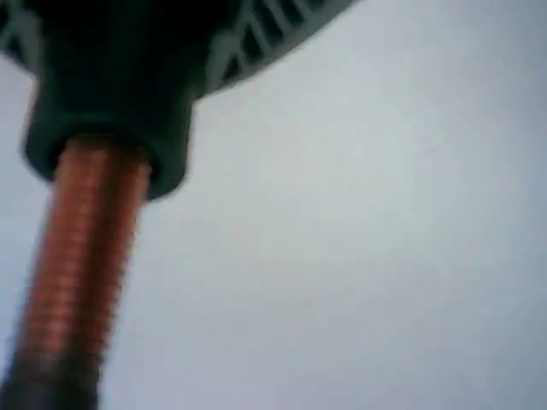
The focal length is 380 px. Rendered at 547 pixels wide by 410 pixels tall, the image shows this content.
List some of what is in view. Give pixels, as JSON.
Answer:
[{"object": "sleeve", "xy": [103, 112]}]

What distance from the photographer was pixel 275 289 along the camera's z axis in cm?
22.6

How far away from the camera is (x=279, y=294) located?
22.4cm

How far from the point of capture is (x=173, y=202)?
10.20 inches
